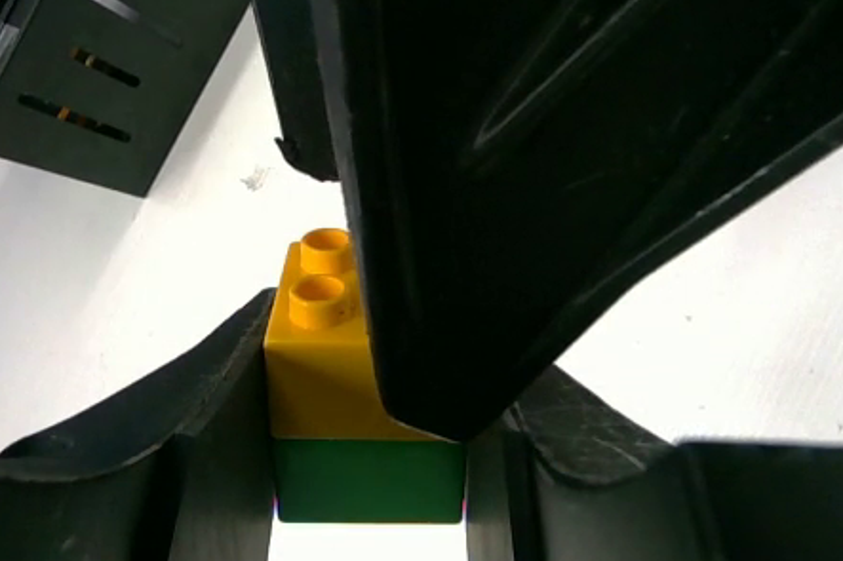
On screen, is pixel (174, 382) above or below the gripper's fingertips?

below

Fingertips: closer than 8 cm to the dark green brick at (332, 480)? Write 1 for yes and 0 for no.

1

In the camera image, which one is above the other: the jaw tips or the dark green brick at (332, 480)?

the jaw tips

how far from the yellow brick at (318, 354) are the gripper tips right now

41 mm

